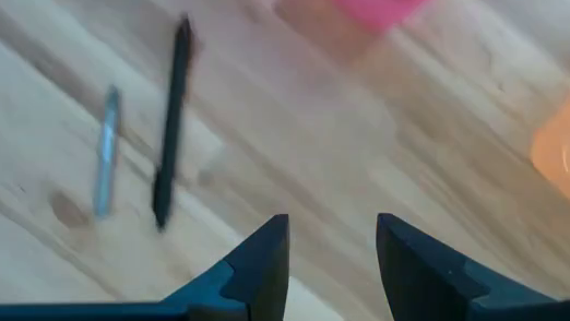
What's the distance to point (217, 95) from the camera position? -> Roughly 24.6cm.
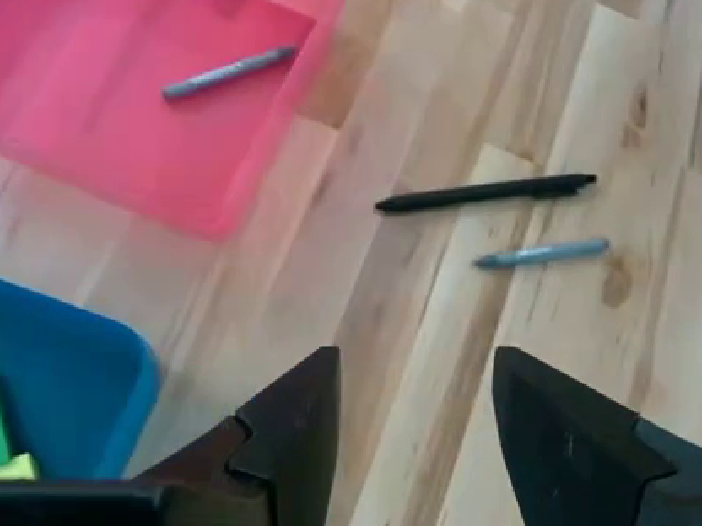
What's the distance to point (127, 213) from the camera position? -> Roughly 32.3cm.
